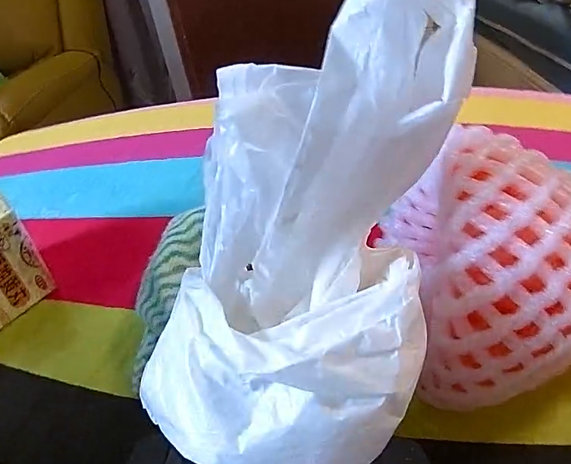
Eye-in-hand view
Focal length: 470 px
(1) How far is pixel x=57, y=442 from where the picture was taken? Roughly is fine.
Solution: About 15 cm.
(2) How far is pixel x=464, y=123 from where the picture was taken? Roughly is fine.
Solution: About 28 cm.
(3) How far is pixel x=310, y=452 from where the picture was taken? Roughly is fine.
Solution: About 8 cm.
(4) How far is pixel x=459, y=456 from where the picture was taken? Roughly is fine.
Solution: About 12 cm.
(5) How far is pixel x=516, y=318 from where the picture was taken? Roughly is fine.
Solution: About 10 cm.
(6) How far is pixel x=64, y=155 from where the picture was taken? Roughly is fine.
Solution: About 36 cm.
